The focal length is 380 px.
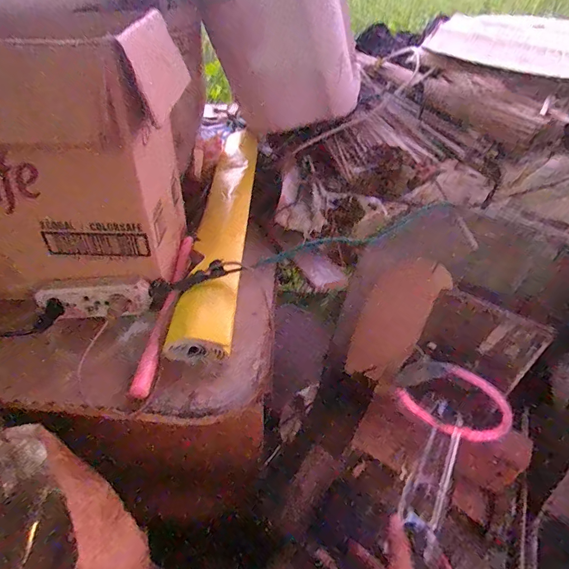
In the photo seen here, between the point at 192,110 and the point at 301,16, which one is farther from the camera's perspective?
the point at 192,110

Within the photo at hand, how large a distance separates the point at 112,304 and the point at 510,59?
83.3 cm

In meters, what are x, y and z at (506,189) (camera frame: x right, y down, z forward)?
(0.380, -0.165, 0.689)

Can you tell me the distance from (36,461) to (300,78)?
702mm

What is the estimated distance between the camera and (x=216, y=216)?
0.612 metres

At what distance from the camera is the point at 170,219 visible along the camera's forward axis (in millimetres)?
505

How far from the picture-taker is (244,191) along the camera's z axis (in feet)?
2.207

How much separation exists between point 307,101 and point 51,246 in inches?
20.53

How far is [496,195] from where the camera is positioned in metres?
0.691

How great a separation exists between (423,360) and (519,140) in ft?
1.298

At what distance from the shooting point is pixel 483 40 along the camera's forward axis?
819 millimetres

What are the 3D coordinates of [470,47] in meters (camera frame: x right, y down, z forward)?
(0.366, -0.471, 0.782)

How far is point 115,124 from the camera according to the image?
15.02 inches

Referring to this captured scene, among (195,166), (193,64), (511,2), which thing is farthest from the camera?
(511,2)

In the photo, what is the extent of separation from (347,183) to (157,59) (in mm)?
346

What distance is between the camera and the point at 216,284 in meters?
0.463

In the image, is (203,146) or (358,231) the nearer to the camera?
(358,231)

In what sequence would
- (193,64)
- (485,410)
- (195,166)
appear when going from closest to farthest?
1. (485,410)
2. (193,64)
3. (195,166)

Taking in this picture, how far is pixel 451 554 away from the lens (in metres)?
0.544

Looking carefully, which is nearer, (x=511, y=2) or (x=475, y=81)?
(x=475, y=81)

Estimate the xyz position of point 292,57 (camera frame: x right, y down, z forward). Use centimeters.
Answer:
(1.2, -40.4, 67.2)

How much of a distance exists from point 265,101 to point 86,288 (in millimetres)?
505

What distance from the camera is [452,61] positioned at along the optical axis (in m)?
0.744
